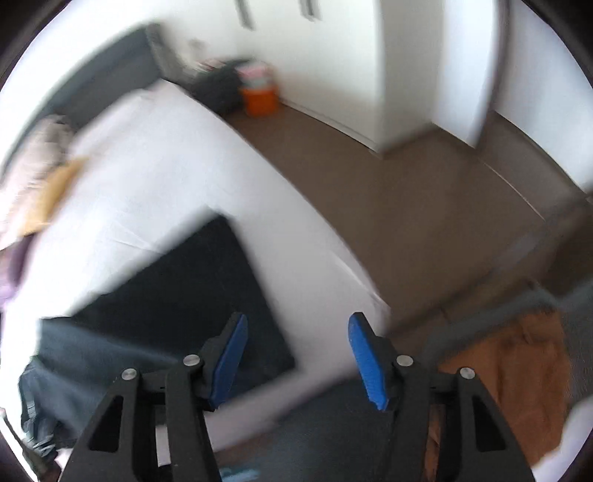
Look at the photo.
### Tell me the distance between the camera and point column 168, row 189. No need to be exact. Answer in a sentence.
The depth of point column 168, row 189 is 13 inches.

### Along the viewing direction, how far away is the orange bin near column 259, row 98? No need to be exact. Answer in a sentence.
In camera coordinates, the orange bin near column 259, row 98 has a depth of 55 inches.

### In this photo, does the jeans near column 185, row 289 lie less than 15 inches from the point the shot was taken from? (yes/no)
yes

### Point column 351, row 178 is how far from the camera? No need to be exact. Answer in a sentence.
Point column 351, row 178 sits 42 inches from the camera.

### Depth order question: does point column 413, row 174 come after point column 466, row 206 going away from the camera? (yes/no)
yes

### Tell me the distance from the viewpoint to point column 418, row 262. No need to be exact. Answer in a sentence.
Point column 418, row 262 appears at a camera distance of 32 inches.

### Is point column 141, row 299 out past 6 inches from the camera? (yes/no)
yes

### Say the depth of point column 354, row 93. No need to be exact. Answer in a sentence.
The picture puts point column 354, row 93 at a depth of 38 inches.

